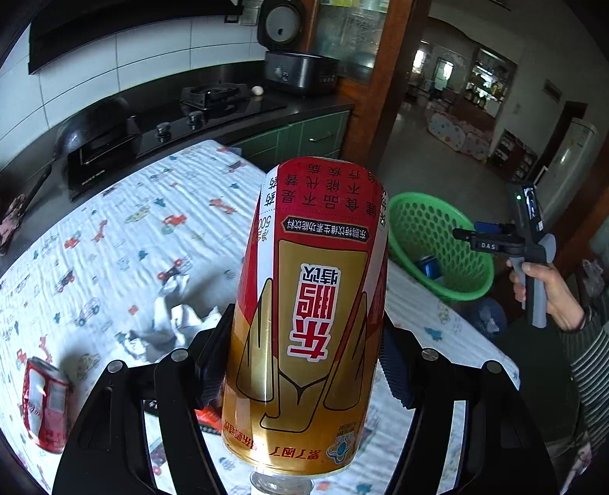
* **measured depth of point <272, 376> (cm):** 7.1
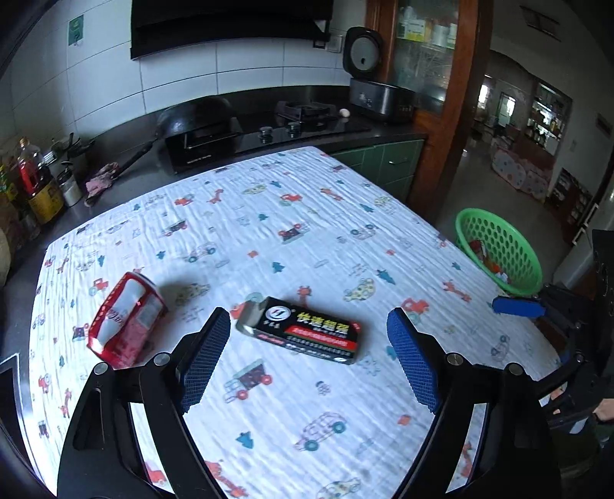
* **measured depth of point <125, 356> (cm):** 17.5
